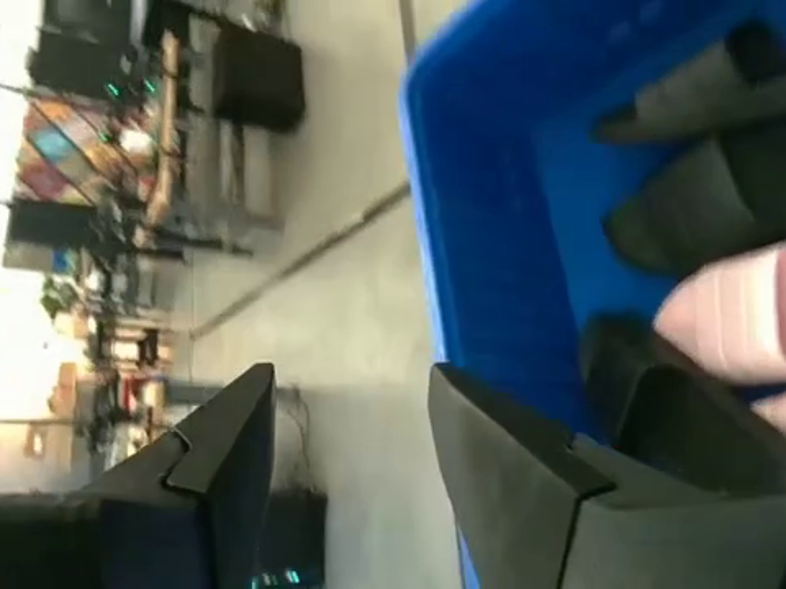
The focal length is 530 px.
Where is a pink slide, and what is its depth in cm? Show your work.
Location: (745, 318)
Endpoints: (745, 254), (745, 383)
Size in the image = 383 - 254 = 129 px
Real size ≈ 10.2 cm
Distance = focal length * real size / size in the image = 530 * 10.2 / 129 = 41.9 cm
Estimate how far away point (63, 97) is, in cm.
381.0
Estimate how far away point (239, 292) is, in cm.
428.5
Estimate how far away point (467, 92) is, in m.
0.574
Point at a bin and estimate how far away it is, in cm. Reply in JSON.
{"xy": [531, 64], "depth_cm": 55.1}
